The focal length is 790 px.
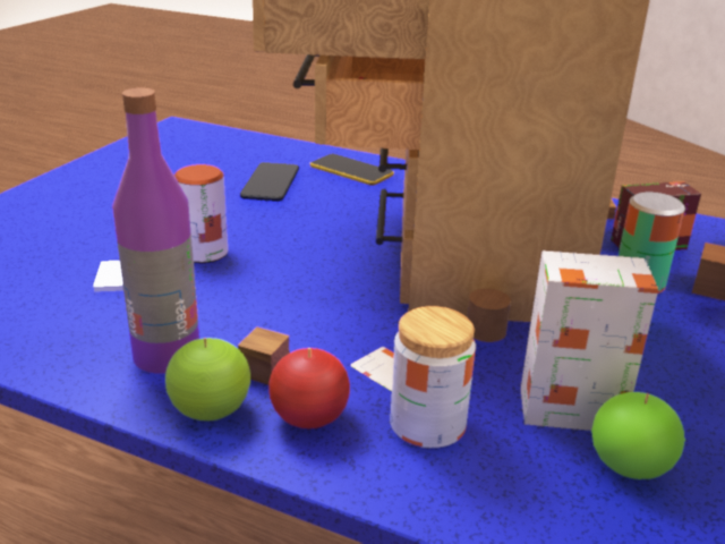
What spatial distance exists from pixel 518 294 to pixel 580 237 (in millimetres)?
101

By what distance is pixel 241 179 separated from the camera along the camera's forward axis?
1.351 metres

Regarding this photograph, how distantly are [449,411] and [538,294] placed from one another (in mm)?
146

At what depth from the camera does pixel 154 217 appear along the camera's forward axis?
775 millimetres

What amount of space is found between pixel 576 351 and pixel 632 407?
0.073m

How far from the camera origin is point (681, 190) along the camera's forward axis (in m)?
1.127

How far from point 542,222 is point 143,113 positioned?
1.494 feet

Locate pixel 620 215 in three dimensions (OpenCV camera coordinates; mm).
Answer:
(371, -81, 1151)

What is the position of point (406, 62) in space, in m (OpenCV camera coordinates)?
(0.063, -0.305, 1.157)

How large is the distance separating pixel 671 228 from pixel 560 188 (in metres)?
0.195

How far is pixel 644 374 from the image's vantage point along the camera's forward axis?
0.889 metres

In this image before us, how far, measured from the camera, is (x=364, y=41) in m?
0.840

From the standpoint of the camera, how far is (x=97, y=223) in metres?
1.184

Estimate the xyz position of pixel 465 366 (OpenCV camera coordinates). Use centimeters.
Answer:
(9.4, 8.7, 73.0)

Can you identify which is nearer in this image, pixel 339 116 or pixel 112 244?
pixel 339 116

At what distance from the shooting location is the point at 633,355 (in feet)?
2.473

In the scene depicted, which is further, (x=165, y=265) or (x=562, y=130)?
(x=562, y=130)

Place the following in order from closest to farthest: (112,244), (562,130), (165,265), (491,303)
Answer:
(165,265) < (562,130) < (491,303) < (112,244)

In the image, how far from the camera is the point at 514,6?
2.629ft

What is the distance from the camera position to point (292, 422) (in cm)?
76.5

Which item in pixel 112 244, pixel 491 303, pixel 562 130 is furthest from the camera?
pixel 112 244

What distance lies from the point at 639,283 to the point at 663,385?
0.202 metres
